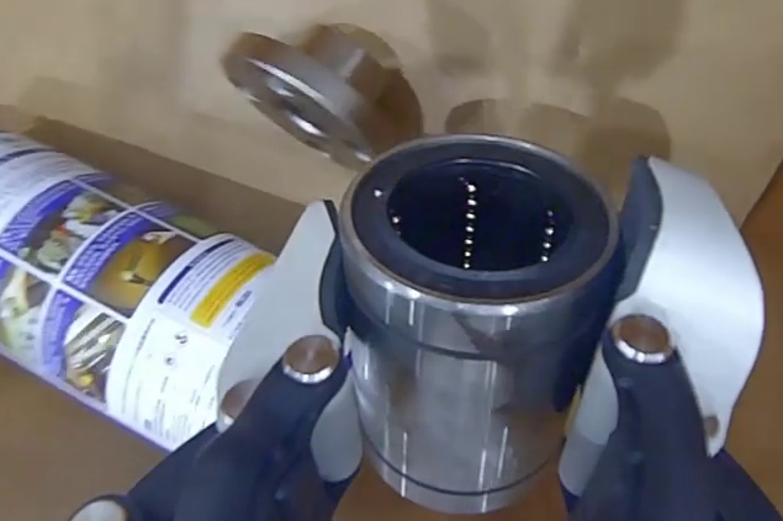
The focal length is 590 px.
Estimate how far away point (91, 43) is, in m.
0.196
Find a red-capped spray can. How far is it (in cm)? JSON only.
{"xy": [54, 270], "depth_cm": 16.4}
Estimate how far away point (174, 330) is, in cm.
15.8
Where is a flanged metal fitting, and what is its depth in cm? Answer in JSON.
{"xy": [319, 88], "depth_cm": 14.9}
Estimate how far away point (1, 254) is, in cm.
16.6
